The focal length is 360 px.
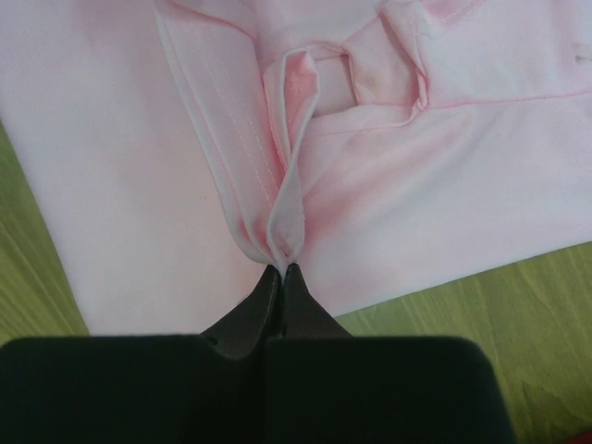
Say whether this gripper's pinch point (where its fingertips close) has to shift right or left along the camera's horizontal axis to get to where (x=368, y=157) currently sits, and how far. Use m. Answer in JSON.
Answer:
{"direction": "right", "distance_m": 0.044}

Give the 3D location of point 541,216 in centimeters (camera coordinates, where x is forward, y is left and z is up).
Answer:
(21.2, -14.3, 0.4)

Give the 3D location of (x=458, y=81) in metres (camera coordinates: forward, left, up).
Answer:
(0.192, -0.085, 0.076)

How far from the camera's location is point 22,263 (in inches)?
7.94

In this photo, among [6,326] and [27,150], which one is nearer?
[27,150]

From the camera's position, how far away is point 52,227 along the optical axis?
0.638 feet

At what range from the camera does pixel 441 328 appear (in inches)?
8.89

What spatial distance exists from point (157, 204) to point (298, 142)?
83 mm

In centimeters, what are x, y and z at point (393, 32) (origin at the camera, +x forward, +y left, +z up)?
(18.7, -4.9, 9.9)

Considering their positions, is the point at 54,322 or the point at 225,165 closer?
the point at 225,165

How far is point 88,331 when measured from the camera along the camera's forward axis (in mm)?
212

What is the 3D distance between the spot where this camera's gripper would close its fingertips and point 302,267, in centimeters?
5.6

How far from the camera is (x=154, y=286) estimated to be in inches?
8.09

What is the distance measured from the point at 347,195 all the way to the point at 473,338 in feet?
0.412

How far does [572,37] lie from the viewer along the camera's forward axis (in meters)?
0.190

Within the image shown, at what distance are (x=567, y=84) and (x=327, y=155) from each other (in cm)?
13.7

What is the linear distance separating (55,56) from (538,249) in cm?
28.8

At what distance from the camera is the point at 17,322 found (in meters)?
0.208

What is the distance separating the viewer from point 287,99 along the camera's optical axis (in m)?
0.188

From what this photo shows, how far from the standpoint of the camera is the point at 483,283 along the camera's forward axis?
22.2 cm

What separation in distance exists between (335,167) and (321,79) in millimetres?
47

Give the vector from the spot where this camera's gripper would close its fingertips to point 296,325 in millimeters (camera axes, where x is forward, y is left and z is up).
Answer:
(-64, -6, -4)

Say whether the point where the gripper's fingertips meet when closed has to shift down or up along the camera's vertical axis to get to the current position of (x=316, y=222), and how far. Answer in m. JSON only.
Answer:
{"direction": "up", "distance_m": 0.020}

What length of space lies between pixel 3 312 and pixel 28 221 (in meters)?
0.057

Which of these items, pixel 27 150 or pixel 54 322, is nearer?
pixel 27 150
